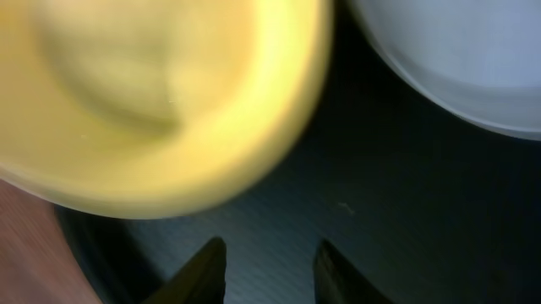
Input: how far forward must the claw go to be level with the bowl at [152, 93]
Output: 0.063m.
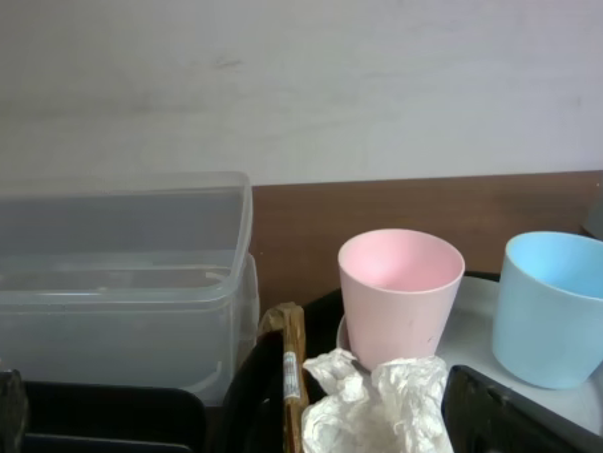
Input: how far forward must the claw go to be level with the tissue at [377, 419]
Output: 0.089m.
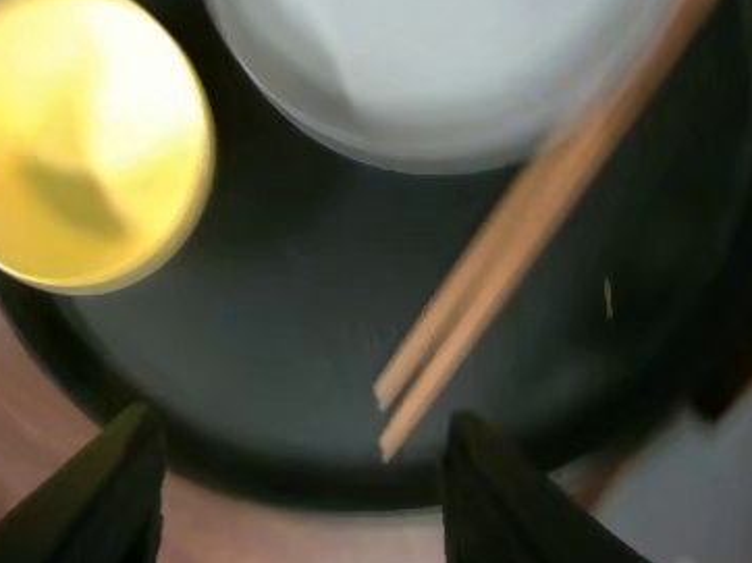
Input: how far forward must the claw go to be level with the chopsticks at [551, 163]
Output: 0.187m.
